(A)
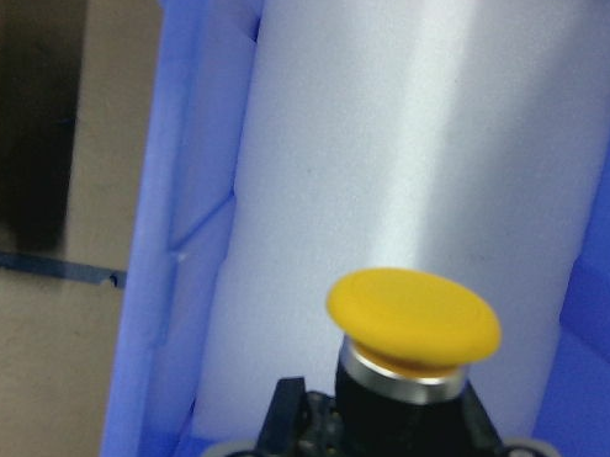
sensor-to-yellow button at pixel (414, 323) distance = 12.8 cm
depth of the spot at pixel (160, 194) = 16.9 cm
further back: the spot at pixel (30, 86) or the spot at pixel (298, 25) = The spot at pixel (30, 86)
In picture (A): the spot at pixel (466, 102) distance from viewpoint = 26.6 cm
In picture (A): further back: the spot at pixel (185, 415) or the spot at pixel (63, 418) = The spot at pixel (63, 418)
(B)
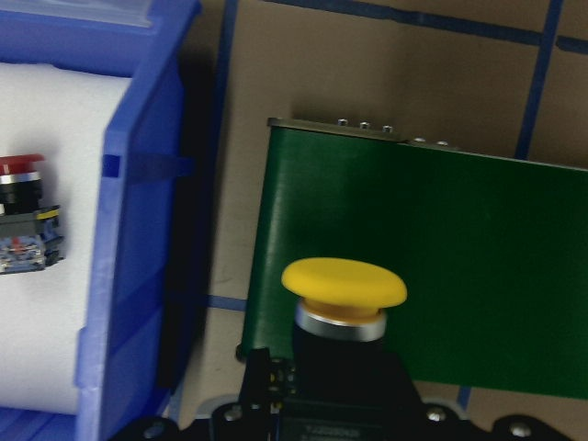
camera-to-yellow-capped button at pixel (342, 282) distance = 13.4 cm
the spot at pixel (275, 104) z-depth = 31.9 cm
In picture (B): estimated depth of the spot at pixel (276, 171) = 25.6 cm
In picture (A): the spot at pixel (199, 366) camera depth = 28.2 cm
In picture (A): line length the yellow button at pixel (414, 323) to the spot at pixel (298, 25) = 17.6 cm
